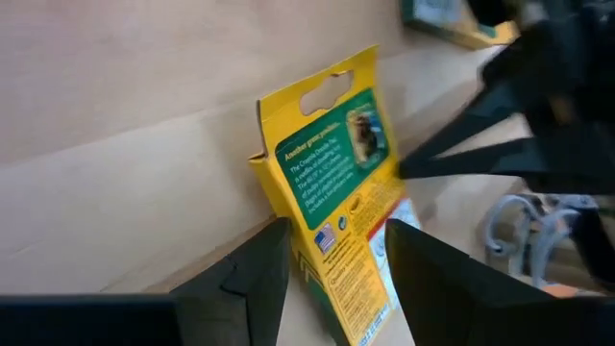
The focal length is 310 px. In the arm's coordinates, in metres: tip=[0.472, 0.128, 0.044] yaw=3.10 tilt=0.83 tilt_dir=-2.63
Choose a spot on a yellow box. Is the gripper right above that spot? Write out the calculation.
Yellow box: pixel (335, 183)
Going straight down, the gripper lands at: (324, 228)
Gap right in the picture ≈ 0.005 m
Gap up in the picture ≈ 0.017 m
Picture right, in the arm's axes = (cos(yaw), sin(yaw)) = (cos(3.10), sin(3.10)) = (-0.999, 0.042)
Picture up, in the arm's axes = (-sin(yaw), cos(yaw)) = (-0.042, -0.999)
Move = gap right × picture right + gap up × picture up = 0.005 × (-0.999, 0.042) + 0.017 × (-0.042, -0.999) = (-0.006, -0.017) m
New position = tip + move = (0.472, 0.128) + (-0.006, -0.017) = (0.466, 0.111) m
Length of the move = √((-0.006)² + (-0.017)²) = 0.018 m
Lined up (within 0.02 m)? 0.018 < 0.02, so yes
